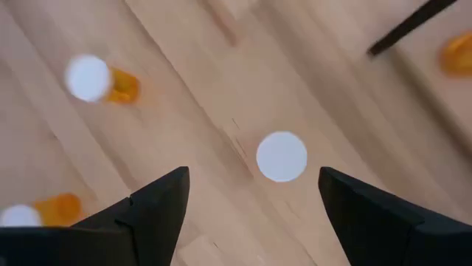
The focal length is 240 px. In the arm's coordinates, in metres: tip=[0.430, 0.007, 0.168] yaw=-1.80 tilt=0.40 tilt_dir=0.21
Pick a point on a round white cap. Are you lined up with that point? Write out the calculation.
Round white cap: at (20, 215)
Going straight down, the gripper lands at: (267, 156)
Offset right in the image ≈ -0.262 m
Offset up in the image ≈ -0.068 m
Image right, in the arm's axes = (cos(yaw), sin(yaw)) = (cos(-1.80), sin(-1.80)) = (-0.227, -0.974)
Image up, in the arm's axes = (-sin(yaw), cos(yaw)) = (0.974, -0.227)
Move = offset right × image right + offset up × image up = -0.262 × (-0.227, -0.974) + (-0.068) × (0.974, -0.227) = (-0.007, 0.271) m
Target = tip + move = (0.430, 0.007) + (-0.007, 0.271) = (0.423, 0.278) m
Length of the move = √((-0.007)² + 0.271²) = 0.271 m
Lined up (within 0.02 m)? 0.271 ≥ 0.02, so no
